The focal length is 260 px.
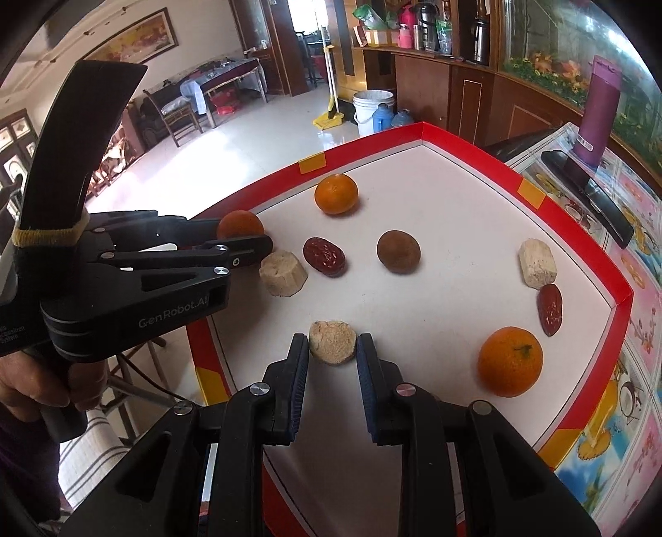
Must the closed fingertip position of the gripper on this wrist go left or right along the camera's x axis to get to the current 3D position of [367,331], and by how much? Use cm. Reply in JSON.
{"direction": "right", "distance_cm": 1.9}

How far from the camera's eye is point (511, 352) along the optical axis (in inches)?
3.43

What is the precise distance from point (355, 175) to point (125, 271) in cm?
19.6

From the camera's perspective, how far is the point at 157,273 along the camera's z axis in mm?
84

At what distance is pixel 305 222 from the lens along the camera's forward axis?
0.623 feet

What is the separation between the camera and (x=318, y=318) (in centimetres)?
14.3

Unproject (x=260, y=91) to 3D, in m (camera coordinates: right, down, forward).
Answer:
(-0.986, -2.643, 2.833)

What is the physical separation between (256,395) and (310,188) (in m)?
0.183

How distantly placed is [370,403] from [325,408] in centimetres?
4.7

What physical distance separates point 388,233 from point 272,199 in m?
0.111

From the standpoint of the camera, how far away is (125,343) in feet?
0.215

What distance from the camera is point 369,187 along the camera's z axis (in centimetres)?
20.4

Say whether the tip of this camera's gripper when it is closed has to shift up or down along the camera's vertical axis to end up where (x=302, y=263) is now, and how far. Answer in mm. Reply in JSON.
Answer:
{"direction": "up", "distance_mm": 44}

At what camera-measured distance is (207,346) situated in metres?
0.129

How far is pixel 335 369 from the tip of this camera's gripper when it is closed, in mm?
13

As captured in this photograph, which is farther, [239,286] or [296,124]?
[296,124]

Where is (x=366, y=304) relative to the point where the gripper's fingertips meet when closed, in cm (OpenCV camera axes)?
(2.0, -2.0, 1.4)

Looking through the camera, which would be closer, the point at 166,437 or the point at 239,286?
the point at 166,437

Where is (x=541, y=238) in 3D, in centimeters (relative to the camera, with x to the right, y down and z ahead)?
(17.0, -3.0, 14.9)

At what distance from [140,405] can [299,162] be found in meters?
1.181

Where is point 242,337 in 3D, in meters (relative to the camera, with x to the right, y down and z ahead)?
(-0.052, 0.037, 0.144)

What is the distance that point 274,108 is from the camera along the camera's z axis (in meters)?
2.637

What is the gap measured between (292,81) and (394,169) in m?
3.641

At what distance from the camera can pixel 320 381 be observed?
0.122 m

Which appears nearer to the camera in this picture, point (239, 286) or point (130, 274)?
point (130, 274)

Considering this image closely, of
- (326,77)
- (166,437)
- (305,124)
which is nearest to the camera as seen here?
(166,437)

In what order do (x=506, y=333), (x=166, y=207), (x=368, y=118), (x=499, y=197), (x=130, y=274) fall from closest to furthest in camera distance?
1. (x=130, y=274)
2. (x=506, y=333)
3. (x=499, y=197)
4. (x=368, y=118)
5. (x=166, y=207)
